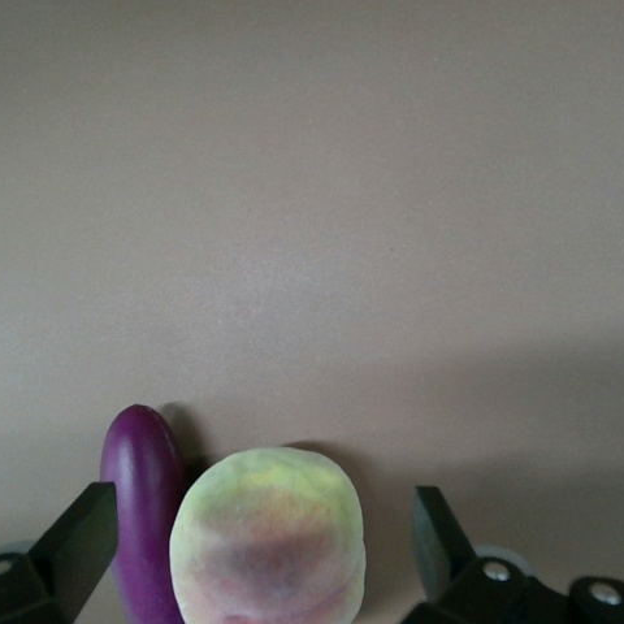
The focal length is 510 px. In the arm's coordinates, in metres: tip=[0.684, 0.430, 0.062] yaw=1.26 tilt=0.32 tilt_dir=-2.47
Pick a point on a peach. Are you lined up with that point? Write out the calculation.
Peach: pixel (265, 545)
Going straight down, the gripper lands at: (279, 487)
Offset right in the picture ≈ -0.002 m
Offset up in the picture ≈ -0.016 m
Picture right, in the arm's axes = (cos(yaw), sin(yaw)) = (cos(1.26), sin(1.26)) = (0.306, 0.952)
Picture up, in the arm's axes = (-sin(yaw), cos(yaw)) = (-0.952, 0.306)
Move = offset right * picture right + offset up * picture up = -0.002 * (0.306, 0.952) + (-0.016) * (-0.952, 0.306) = (0.015, -0.007) m
Target = tip + move = (0.684, 0.430) + (0.015, -0.007) = (0.699, 0.423) m
Length of the move = sqrt(0.015^2 + (-0.007)^2) = 0.017 m
Lined up (within 0.02 m)? 0.017 < 0.02, so yes
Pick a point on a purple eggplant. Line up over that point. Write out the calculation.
Purple eggplant: pixel (141, 454)
Going straight down, the gripper lands at: (279, 487)
Offset right in the picture ≈ -0.068 m
Offset up in the picture ≈ 0.005 m
Picture right, in the arm's axes = (cos(yaw), sin(yaw)) = (cos(1.26), sin(1.26)) = (0.306, 0.952)
Picture up, in the arm's axes = (-sin(yaw), cos(yaw)) = (-0.952, 0.306)
Move = offset right * picture right + offset up * picture up = -0.068 * (0.306, 0.952) + 0.005 * (-0.952, 0.306) = (-0.026, -0.063) m
Target = tip + move = (0.684, 0.430) + (-0.026, -0.063) = (0.658, 0.367) m
Length of the move = sqrt((-0.026)^2 + (-0.063)^2) = 0.068 m
Already lined up (within 0.02 m)? 0.068 >= 0.02, so no
